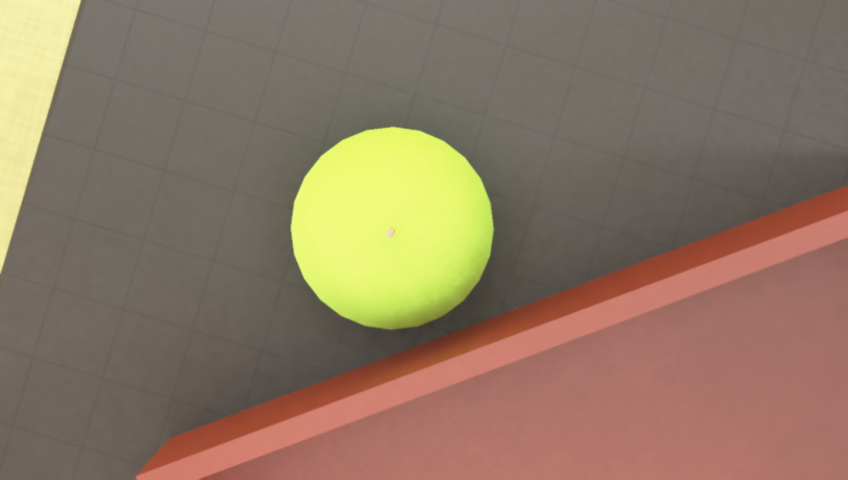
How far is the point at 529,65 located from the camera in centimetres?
63.4

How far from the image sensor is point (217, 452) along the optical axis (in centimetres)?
56.4

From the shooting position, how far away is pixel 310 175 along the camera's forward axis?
0.599 metres

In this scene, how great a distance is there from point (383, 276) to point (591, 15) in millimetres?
116

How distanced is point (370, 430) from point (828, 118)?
0.176m

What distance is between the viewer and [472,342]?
58.5cm

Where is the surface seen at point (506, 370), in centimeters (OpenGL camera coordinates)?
(2.6, -4.2, -63.5)

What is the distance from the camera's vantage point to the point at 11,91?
1.487 metres

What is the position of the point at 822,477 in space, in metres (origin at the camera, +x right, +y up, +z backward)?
(0.127, -0.076, -0.636)

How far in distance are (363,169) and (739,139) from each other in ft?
0.423

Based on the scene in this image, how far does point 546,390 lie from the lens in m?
0.635

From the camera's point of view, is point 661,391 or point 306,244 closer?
point 306,244

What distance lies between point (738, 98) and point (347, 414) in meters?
0.169

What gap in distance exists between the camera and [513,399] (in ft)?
2.085

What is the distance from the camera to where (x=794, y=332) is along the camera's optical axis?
63.4 cm

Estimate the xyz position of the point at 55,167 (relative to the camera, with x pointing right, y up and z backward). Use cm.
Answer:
(-11.7, 2.3, -63.5)

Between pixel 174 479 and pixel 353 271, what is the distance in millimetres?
79

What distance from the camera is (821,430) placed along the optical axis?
0.636m

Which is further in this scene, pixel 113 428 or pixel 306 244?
pixel 113 428

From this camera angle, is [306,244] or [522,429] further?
[522,429]

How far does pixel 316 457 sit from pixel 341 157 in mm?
104
